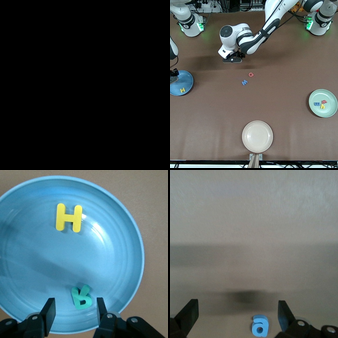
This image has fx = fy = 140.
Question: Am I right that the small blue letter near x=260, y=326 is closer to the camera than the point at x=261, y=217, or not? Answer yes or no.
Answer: no

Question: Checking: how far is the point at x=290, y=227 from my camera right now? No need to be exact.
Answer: approx. 18cm

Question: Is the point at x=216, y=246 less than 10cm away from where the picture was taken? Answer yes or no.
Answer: no

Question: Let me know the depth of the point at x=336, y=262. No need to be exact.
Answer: approx. 19cm

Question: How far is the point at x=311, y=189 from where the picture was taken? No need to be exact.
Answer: approx. 17cm

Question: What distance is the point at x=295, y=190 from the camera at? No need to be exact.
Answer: approx. 17cm

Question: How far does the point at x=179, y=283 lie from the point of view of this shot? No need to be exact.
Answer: approx. 18cm

